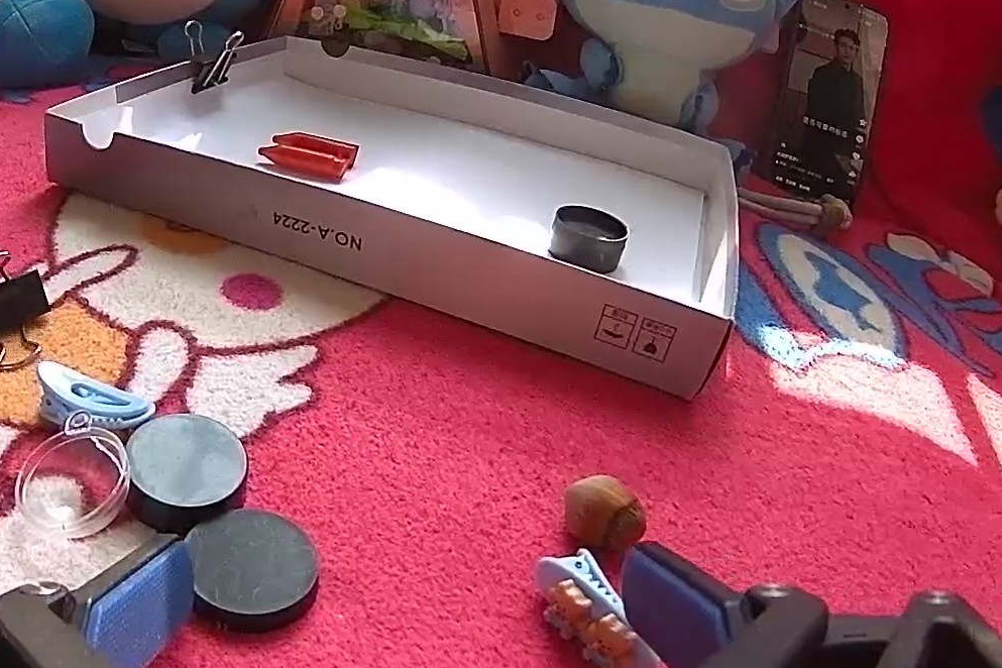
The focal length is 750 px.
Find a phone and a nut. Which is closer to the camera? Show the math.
Phone: pixel (828, 96), depth ≈ 46.3 cm
Nut: pixel (606, 510), depth ≈ 18.9 cm
Compare the depths: 18.9 < 46.3
Closer: nut
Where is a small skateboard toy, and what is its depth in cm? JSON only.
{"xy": [591, 610], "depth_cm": 16.2}
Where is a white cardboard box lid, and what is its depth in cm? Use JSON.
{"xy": [425, 257], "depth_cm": 26.4}
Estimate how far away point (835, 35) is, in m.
0.452
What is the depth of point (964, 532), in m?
0.209
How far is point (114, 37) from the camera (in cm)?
50.6
